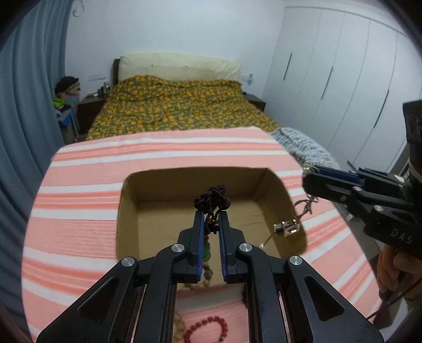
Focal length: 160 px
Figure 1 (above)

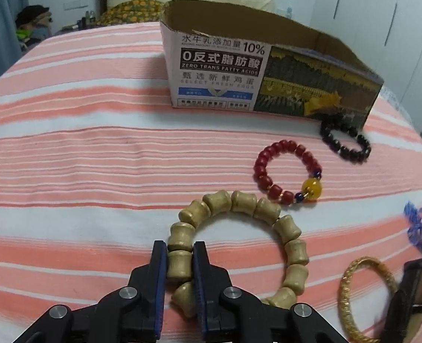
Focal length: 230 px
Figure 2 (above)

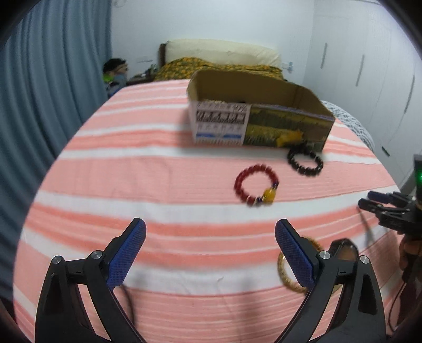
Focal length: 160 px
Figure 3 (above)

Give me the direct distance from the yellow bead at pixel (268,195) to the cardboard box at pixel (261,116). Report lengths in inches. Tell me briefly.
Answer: I'd say 5.0 inches.
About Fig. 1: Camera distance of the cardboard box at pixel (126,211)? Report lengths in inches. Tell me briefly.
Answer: 9.5 inches or so.
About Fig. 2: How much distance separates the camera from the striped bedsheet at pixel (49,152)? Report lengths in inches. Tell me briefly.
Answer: Maybe 6.2 inches.
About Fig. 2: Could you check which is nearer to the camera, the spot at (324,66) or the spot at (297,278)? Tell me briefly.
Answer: The spot at (297,278) is closest.
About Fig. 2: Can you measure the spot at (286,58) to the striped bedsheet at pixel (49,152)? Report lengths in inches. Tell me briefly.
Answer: Roughly 9.2 inches.
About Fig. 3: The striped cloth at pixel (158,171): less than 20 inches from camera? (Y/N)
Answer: Y.
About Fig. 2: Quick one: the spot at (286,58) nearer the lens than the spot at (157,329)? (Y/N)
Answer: N.
